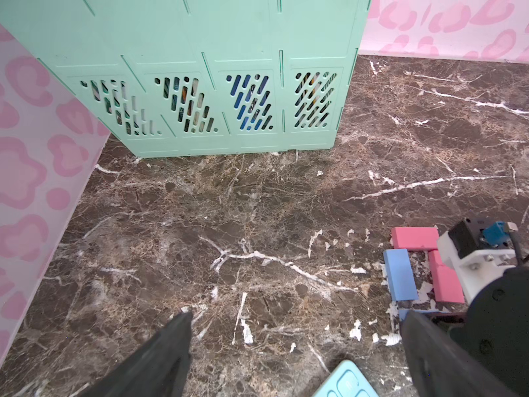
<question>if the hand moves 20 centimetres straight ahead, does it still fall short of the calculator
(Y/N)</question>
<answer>N</answer>
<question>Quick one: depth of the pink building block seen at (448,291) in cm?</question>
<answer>28.1</answer>
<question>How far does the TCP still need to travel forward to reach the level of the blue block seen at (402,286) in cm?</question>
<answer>14.2</answer>
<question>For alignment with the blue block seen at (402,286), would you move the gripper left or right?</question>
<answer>right</answer>
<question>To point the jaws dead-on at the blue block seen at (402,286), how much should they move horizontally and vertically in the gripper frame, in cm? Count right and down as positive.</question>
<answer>(13.4, 13.3)</answer>
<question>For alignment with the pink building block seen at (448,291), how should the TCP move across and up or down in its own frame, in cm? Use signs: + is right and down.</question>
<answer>(19.2, 13.8)</answer>
